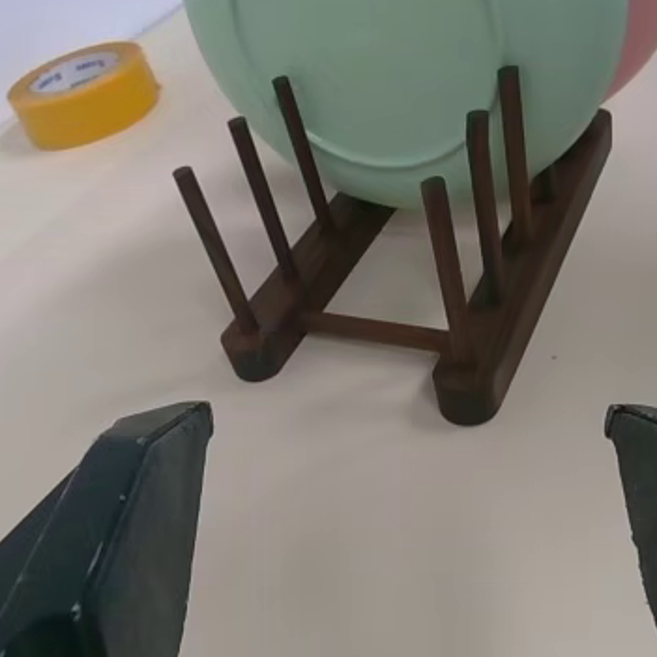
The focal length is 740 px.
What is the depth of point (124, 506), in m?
0.069
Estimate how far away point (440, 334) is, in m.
0.287
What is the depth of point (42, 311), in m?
0.380
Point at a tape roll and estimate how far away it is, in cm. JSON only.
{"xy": [83, 92], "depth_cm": 52.3}
